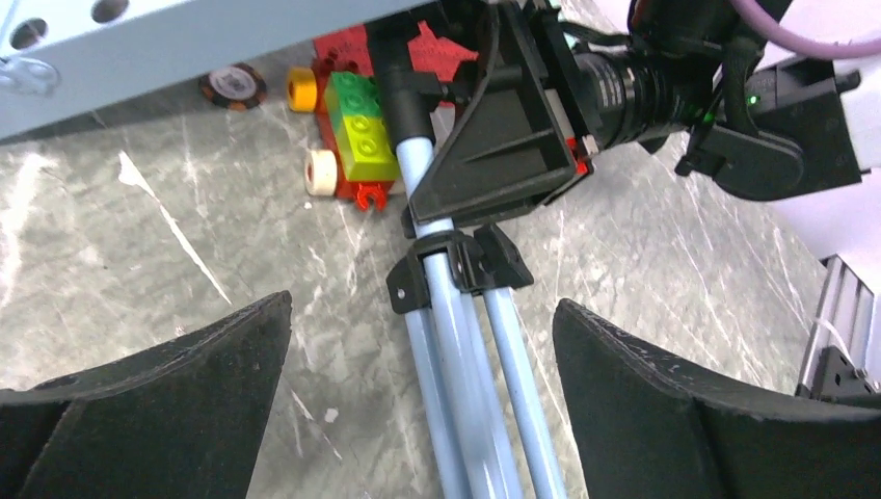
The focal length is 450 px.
From the camera's view, if the gripper moved a little rightward, would the space between it and the dark round chip @ (234, 83) get smaller or larger?
[A] larger
[B] smaller
Answer: A
Which side of the image, right or left, is farther from the dark round chip @ (234, 83)?
[A] right
[B] left
Answer: A
